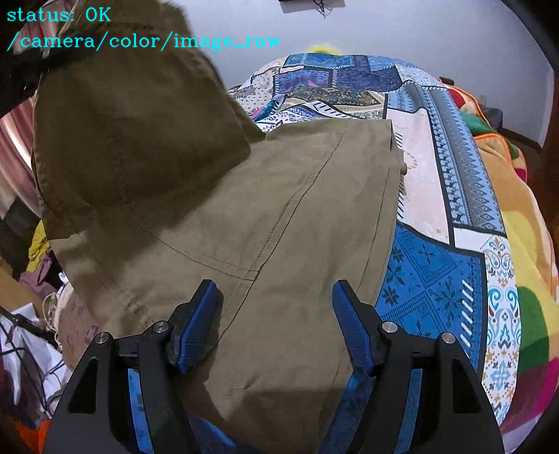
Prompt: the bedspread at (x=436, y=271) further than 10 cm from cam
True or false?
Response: True

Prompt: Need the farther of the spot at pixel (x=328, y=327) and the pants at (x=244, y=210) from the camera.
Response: The pants at (x=244, y=210)

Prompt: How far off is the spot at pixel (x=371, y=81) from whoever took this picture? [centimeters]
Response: 45.2 cm

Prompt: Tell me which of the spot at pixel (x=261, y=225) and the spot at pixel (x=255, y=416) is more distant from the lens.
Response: The spot at pixel (x=261, y=225)

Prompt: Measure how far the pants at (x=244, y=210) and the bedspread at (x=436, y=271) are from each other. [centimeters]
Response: 16.8 cm

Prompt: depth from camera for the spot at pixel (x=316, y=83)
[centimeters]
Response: 53.0 cm

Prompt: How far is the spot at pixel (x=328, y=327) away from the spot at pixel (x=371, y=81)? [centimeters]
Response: 63.7 cm

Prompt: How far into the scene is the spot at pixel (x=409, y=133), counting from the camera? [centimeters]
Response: 28.4 cm

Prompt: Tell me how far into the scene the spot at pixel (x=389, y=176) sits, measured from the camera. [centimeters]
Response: 18.0 cm

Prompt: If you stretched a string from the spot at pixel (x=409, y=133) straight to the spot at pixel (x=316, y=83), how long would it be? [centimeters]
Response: 38.6 cm

